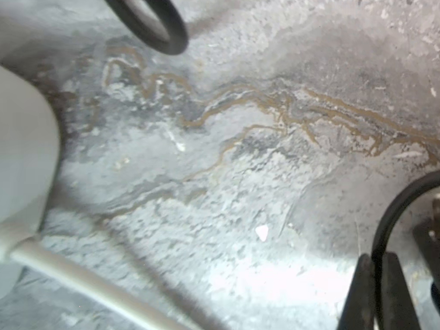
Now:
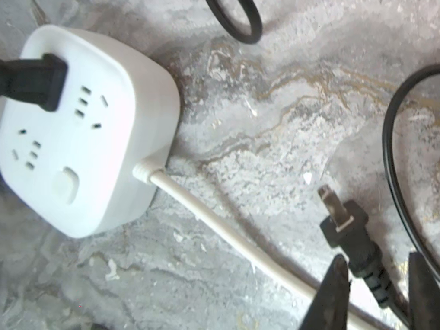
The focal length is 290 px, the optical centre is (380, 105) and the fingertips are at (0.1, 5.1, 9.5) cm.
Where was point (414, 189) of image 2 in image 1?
[402, 242]
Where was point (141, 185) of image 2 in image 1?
out of view
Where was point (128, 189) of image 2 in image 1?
out of view
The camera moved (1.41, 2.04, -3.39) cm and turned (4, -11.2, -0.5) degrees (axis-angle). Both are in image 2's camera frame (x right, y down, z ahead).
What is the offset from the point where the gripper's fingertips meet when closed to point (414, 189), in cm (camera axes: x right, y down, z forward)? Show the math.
Same point in image 1: (402, 242)
Lens distortion: small
Corrected for the turn = (402, 242) rotated by (-4, 11.2, 0.5) degrees = (461, 274)
Shift in y = 274 - 189 = 85 px
Pixels from centre = 274 - 105 = 169 px
Depth = (focal length * move down - pixels from centre * move ahead) / shift = (290 * 2.04 - 169 * (-3.39)) / 85 = (591.6 - (-572.91)) / 85 = 1164.51 / 85 = 13.7 cm
Right of the camera: about 1.6 cm
Down from the camera: about 3.7 cm
From the fingertips = (right, down, depth) - fingertips = (1.6, 3.7, 13.7) - (0.1, 5.1, 9.5) = (1.5, -1.4, 4.2) cm
If I closed now, would that point be between the fingertips? no
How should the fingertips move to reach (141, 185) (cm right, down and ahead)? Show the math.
Same point in image 1: out of view, so can't triangulate
Depth: about 16.7 cm
Right of the camera: about -13.7 cm
Down from the camera: about 4.3 cm
From the fingertips = (right, down, depth) - fingertips = (-13.7, 4.3, 16.7) - (0.1, 5.1, 9.5) = (-13.8, -0.8, 7.2) cm
If I closed now, would that point be between the fingertips? no
